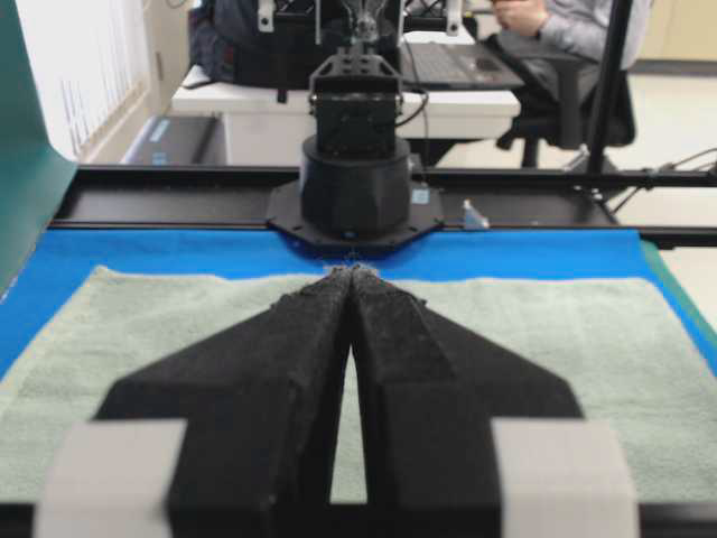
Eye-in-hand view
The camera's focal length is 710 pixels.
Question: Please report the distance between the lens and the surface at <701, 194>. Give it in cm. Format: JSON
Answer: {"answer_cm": 98.3}

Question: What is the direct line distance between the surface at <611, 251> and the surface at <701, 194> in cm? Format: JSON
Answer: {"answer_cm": 28.1}

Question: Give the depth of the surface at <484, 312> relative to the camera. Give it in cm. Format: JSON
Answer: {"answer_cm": 65.7}

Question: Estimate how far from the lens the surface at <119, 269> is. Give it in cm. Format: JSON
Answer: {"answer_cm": 75.7}

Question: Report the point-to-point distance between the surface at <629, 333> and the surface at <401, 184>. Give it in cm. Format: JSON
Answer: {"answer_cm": 70.6}

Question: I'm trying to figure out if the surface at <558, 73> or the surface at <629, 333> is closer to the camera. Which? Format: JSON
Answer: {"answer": "surface at <629, 333>"}

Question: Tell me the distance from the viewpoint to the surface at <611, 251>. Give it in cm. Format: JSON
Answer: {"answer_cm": 79.9}

